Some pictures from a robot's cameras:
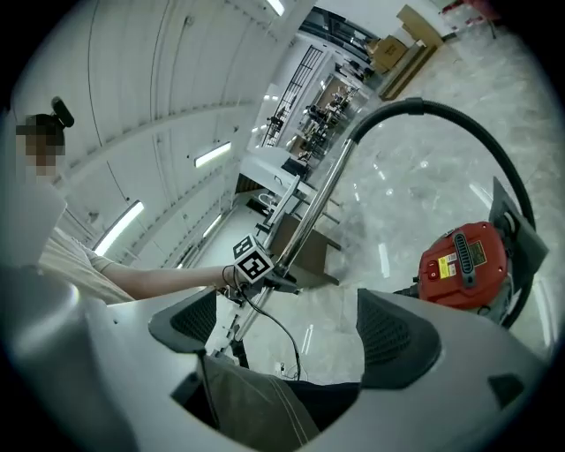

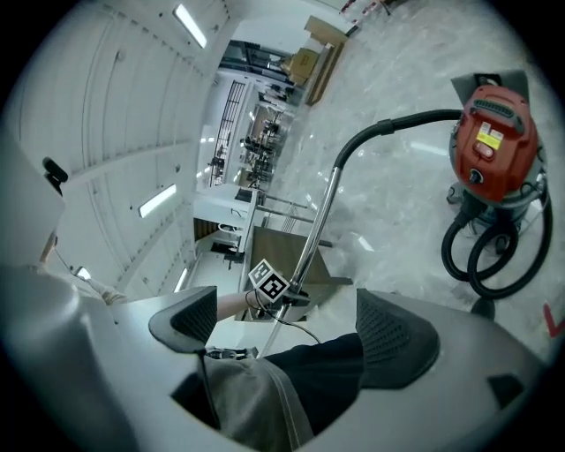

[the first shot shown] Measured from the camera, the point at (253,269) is 0.28m away.
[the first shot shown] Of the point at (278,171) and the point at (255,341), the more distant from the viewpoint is the point at (278,171).
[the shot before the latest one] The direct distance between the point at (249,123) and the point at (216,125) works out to 1.48m.
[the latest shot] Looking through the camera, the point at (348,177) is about 1.18m away.
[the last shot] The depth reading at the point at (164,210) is 2.65m.
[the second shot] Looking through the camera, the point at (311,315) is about 1.17m away.
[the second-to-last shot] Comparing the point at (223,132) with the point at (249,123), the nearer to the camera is the point at (223,132).
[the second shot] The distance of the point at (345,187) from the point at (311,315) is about 1.30m.
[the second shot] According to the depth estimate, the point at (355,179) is 1.08m from the camera.
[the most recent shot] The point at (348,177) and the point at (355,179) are 0.11m apart.
